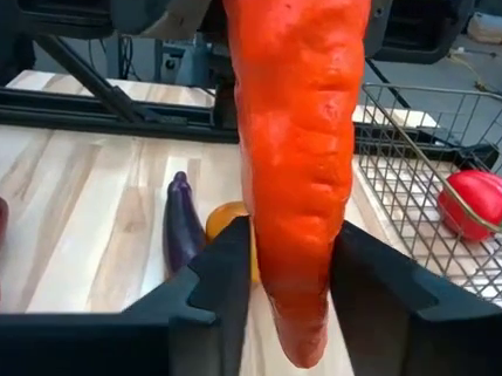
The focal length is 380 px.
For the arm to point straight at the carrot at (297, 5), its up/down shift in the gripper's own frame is 60 millimeters up.
